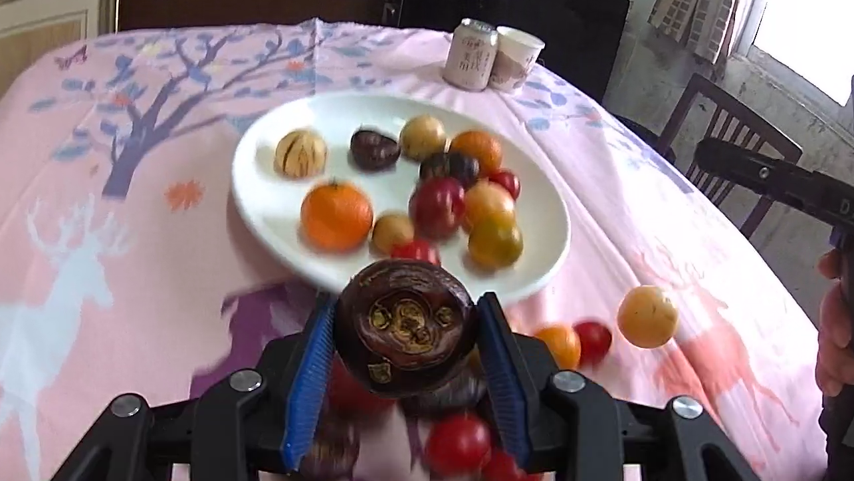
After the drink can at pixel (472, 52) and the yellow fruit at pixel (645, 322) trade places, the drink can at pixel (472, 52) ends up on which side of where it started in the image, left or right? right
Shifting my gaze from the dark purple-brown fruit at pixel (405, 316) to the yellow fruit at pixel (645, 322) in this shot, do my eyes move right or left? right
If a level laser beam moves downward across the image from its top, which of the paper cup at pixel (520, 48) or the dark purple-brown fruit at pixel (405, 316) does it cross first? the paper cup
